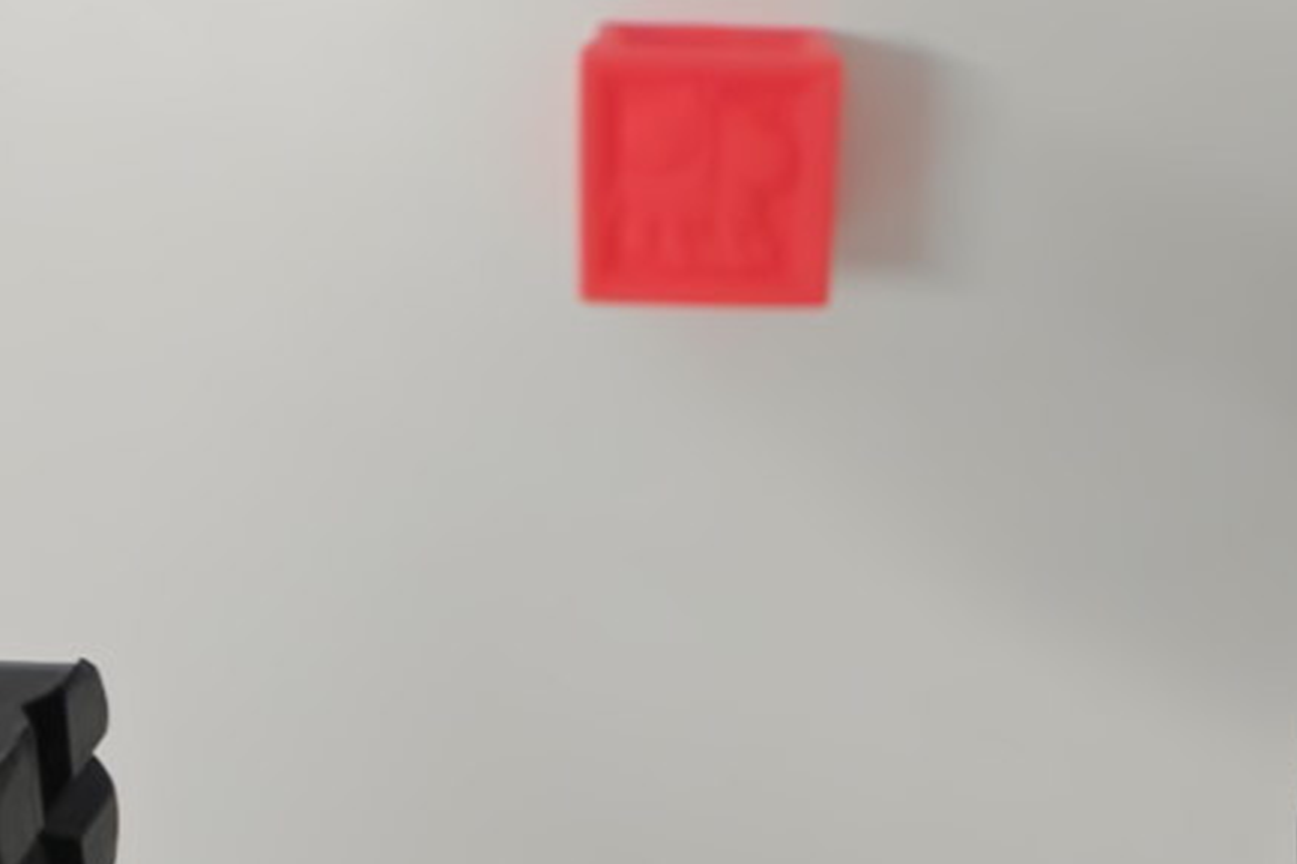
- How far does the red cube lie from the point of view of this shot? Answer in centimeters. Digits only.
= 31.3
- Before I do anything, I need to know how wide the red cube is. Answer in centimeters. Digits only.
= 5.2
